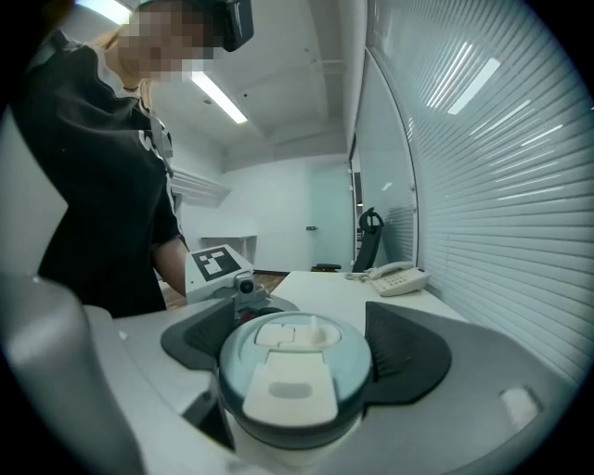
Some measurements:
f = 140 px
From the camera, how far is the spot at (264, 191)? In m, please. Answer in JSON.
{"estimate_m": 3.00}
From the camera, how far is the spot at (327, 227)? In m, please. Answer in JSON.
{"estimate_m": 2.65}
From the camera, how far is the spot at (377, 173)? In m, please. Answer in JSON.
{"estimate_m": 1.05}
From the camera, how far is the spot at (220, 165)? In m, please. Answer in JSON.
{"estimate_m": 3.23}
